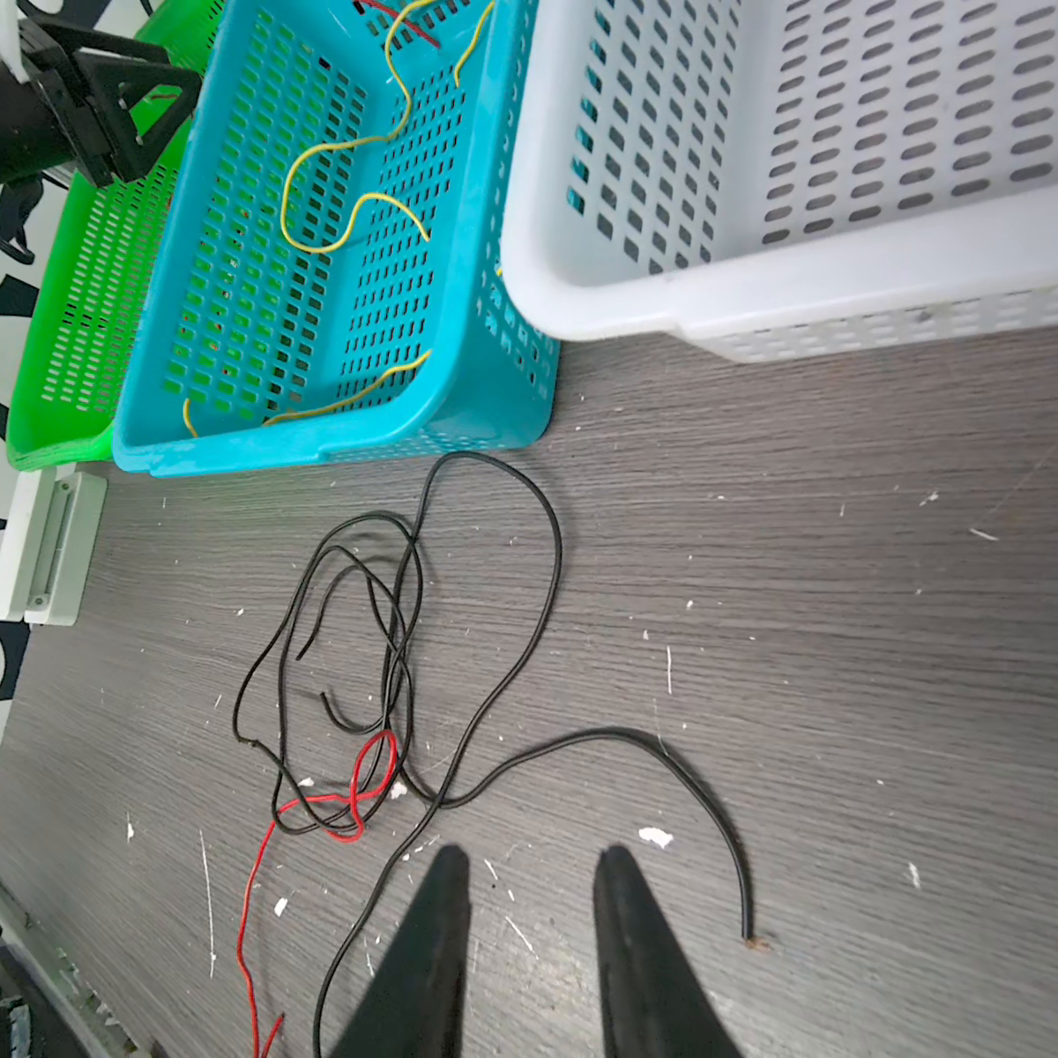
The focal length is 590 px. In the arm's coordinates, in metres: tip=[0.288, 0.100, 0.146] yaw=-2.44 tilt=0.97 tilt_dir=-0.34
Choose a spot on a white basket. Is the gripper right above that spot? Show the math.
White basket: pixel (799, 178)
Spot straight below the gripper: (780, 811)
Offset right in the image ≈ 0.037 m
Offset up in the image ≈ 0.221 m
Image right, in the arm's axes = (cos(yaw), sin(yaw)) = (cos(-2.44), sin(-2.44)) = (-0.764, -0.645)
Image up, in the arm's axes = (-sin(yaw), cos(yaw)) = (0.645, -0.764)
Move = offset right × image right + offset up × image up = 0.037 × (-0.764, -0.645) + 0.221 × (0.645, -0.764) = (0.114, -0.193) m
Goal = tip + move = (0.288, 0.100) + (0.114, -0.193) = (0.402, -0.093) m
Length of the move = √(0.114² + (-0.193)²) = 0.224 m
Lined up (within 0.02 m)? 0.224 ≥ 0.02, so no
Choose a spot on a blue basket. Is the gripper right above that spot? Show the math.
Blue basket: pixel (270, 328)
Spot straight below the gripper: (780, 811)
Offset right in the image ≈ -0.267 m
Offset up in the image ≈ 0.253 m
Image right, in the arm's axes = (cos(yaw), sin(yaw)) = (cos(-2.44), sin(-2.44)) = (-0.764, -0.645)
Image up, in the arm's axes = (-sin(yaw), cos(yaw)) = (0.645, -0.764)
Move = offset right × image right + offset up × image up = -0.267 × (-0.764, -0.645) + 0.253 × (0.645, -0.764) = (0.367, -0.021) m
Goal = tip + move = (0.288, 0.100) + (0.367, -0.021) = (0.655, 0.079) m
Length of the move = √(0.367² + (-0.021)²) = 0.368 m
Lined up (within 0.02 m)? 0.368 ≥ 0.02, so no
